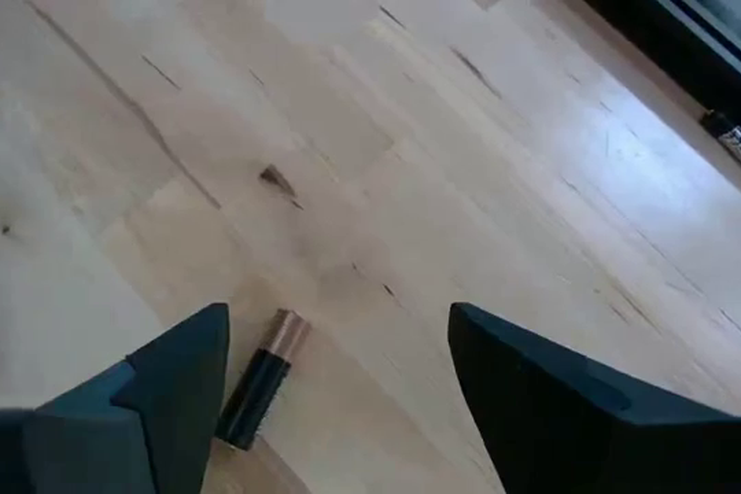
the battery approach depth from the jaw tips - 34 mm
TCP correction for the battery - left by 27 mm, down by 41 mm
